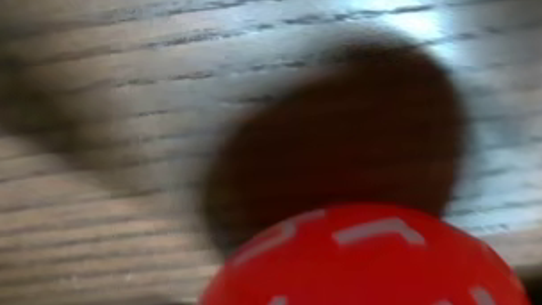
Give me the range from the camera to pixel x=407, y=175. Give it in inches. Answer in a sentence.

Pixel x=407, y=175 is at a depth of 4 in.

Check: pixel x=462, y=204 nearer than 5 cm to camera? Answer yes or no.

no

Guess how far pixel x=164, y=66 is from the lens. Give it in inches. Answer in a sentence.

Pixel x=164, y=66 lies at roughly 4 in from the camera.

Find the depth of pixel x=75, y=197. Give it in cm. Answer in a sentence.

The range from the camera to pixel x=75, y=197 is 11 cm.

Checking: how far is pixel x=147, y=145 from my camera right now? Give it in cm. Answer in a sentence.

The distance between the lens and pixel x=147, y=145 is 10 cm.

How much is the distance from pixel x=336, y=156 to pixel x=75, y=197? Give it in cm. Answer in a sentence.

distance from pixel x=336, y=156 to pixel x=75, y=197 is roughly 5 cm

